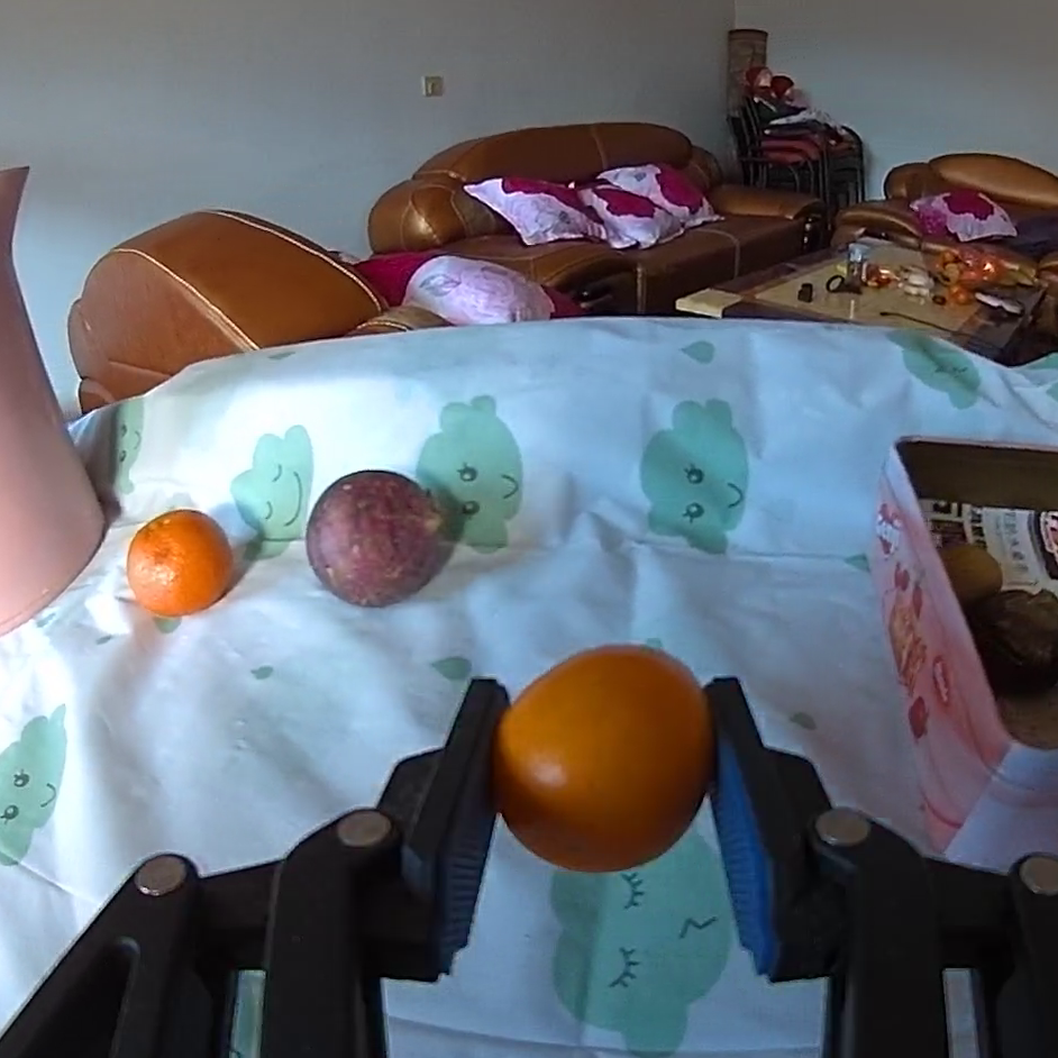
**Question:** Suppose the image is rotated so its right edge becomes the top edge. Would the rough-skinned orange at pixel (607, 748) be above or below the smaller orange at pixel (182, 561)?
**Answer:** above

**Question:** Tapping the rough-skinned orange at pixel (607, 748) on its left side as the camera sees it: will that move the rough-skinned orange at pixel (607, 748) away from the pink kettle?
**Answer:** yes

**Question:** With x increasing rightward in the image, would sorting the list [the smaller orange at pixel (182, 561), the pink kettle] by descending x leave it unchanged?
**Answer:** yes

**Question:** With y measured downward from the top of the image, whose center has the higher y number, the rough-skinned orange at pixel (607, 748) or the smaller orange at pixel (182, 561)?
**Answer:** the rough-skinned orange

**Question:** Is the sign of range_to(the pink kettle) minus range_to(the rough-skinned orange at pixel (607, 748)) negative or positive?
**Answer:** positive

